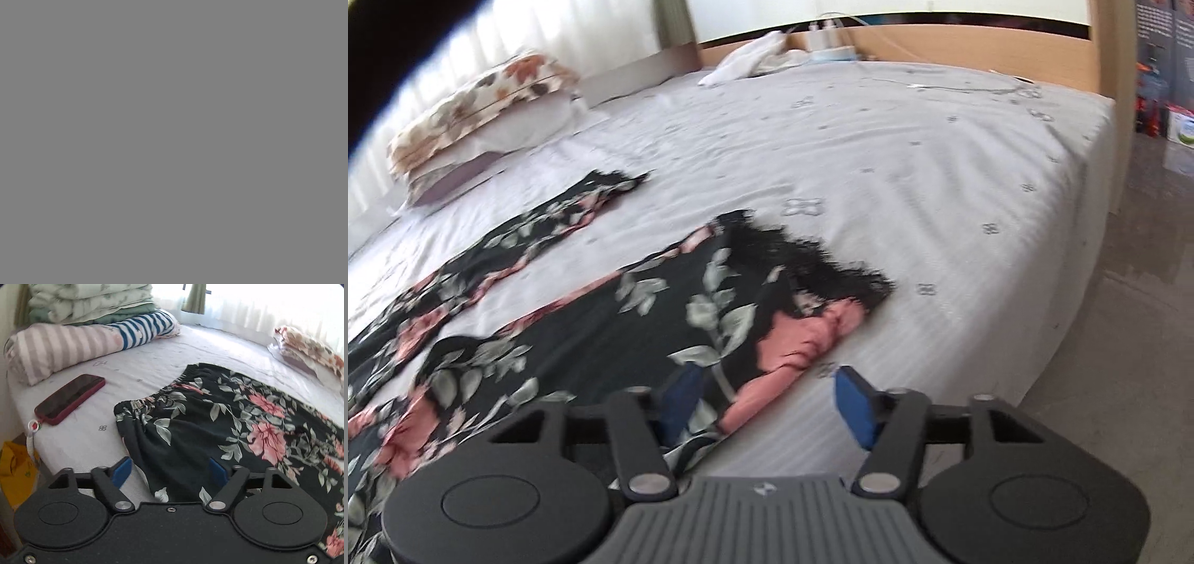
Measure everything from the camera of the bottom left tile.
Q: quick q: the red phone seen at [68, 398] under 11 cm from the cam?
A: No.
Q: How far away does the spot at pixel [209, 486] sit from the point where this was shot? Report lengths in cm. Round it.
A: 18
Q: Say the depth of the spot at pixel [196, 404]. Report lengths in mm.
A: 288
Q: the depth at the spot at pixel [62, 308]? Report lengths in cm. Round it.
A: 30
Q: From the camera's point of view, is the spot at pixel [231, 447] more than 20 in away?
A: No.
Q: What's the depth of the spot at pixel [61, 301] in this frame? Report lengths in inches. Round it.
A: 11
